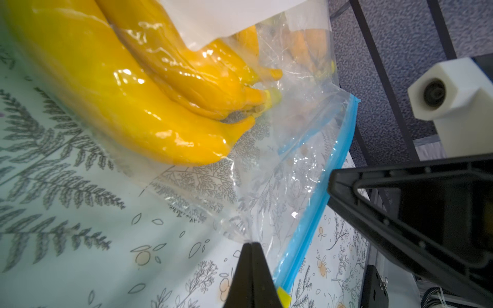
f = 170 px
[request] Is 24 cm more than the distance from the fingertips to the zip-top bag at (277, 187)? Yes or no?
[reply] yes
